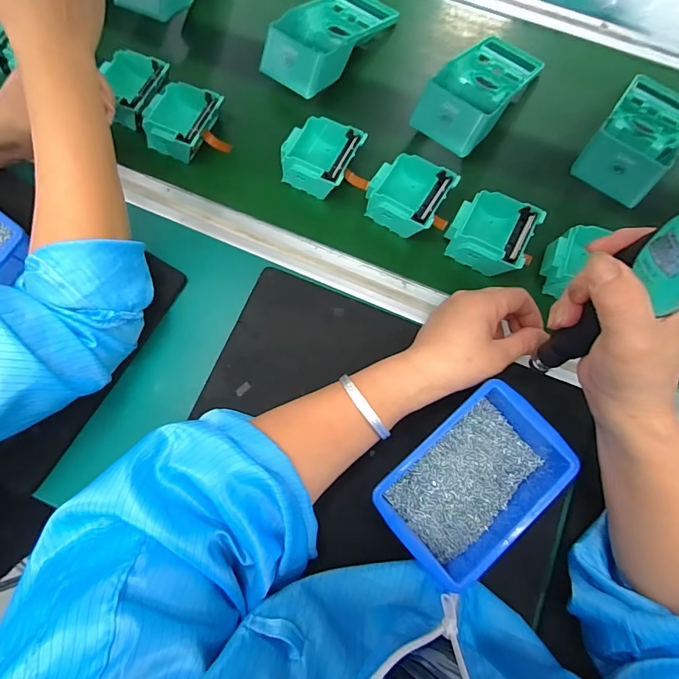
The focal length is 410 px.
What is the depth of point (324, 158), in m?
0.435
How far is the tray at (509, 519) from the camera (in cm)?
34.3
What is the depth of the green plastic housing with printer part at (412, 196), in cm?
44.4
